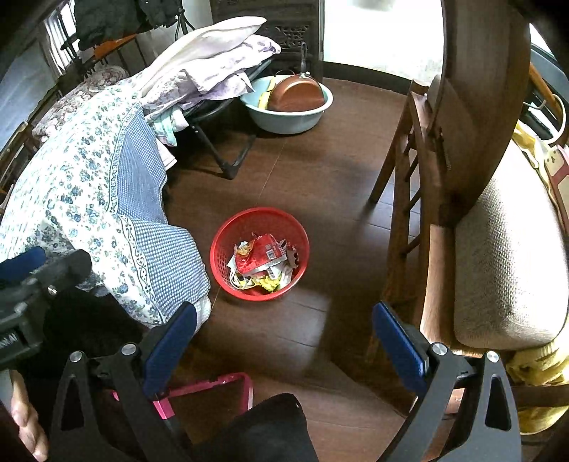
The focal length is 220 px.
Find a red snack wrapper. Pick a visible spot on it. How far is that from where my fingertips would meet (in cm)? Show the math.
Where the fingertips would meet: at (287, 302), depth: about 12.9 cm
Red snack wrapper: at (263, 252), depth: about 46.3 cm
Ahead = object depth - fingertip depth = 46.3 - 12.9 = 33.4 cm
Right of the fingertips: about -4.8 cm
Down from the fingertips: about -1.5 cm
Total distance = sqrt(ahead^2 + right^2 + down^2) = sqrt(33.4^2 + (-4.8)^2 + (-1.5)^2) = 33.8 cm
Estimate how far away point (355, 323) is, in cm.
53.4
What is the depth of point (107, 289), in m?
0.219
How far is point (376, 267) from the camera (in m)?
0.596
